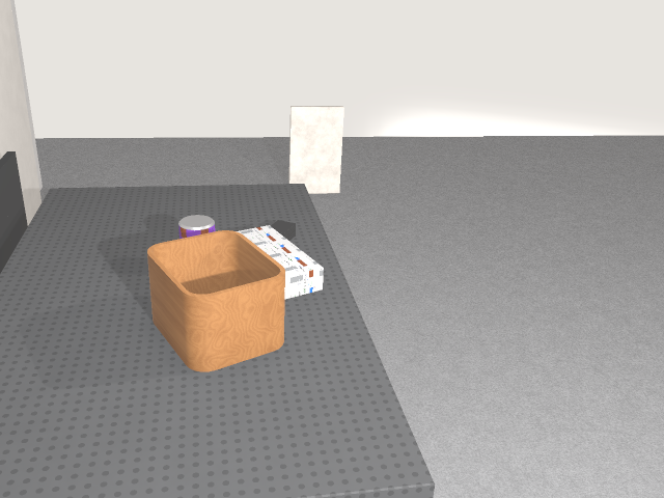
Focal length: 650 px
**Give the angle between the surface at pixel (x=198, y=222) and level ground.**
1 deg.

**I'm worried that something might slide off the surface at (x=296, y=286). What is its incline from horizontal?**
90 deg.

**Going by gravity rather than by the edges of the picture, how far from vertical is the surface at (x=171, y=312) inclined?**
0 deg.

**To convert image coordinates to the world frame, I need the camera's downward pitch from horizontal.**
25 deg.

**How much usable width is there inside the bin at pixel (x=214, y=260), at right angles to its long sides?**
166 mm.

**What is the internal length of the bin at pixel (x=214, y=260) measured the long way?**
206 mm.

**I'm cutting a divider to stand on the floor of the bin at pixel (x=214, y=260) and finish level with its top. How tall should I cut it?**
133 mm.

